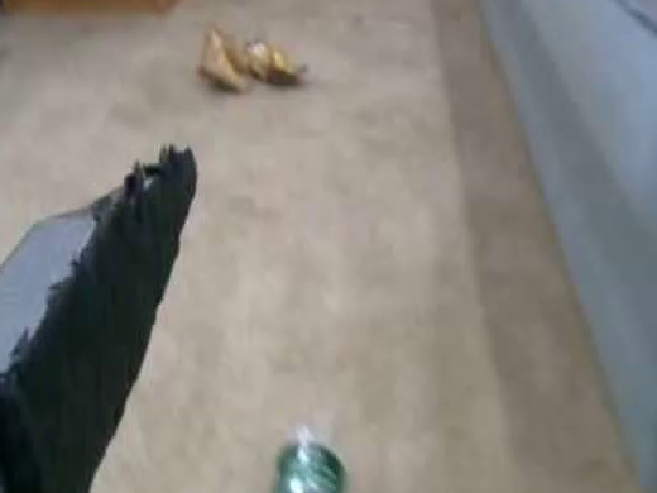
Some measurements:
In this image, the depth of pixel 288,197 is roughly 938mm.
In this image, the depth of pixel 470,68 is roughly 1266mm.
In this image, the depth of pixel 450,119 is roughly 1104mm.
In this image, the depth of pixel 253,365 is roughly 691mm.
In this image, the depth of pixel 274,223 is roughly 890mm.
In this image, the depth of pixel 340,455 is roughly 600mm.
